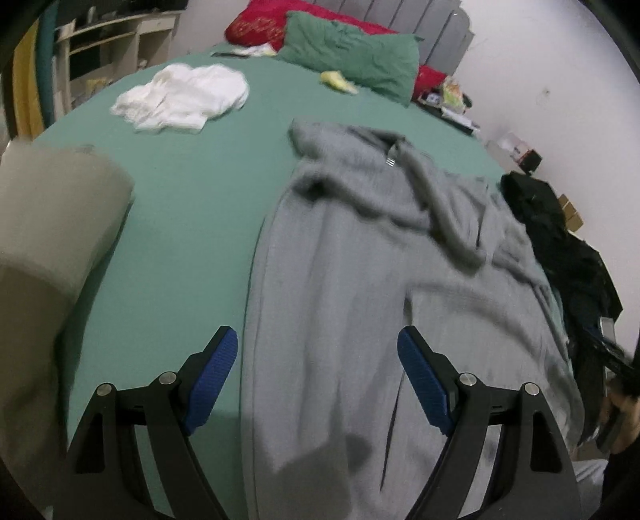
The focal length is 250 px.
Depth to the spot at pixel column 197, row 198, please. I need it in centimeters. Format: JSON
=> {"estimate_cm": 22.1}
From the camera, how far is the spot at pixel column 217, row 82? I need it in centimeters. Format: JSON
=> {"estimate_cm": 32.8}
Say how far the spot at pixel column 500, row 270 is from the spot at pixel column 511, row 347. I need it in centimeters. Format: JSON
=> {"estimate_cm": 13.0}
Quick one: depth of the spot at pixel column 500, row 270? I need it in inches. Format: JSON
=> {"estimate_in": 12.0}
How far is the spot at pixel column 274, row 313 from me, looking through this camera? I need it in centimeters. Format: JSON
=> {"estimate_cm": 18.0}
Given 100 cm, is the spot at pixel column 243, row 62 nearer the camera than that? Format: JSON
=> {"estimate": true}
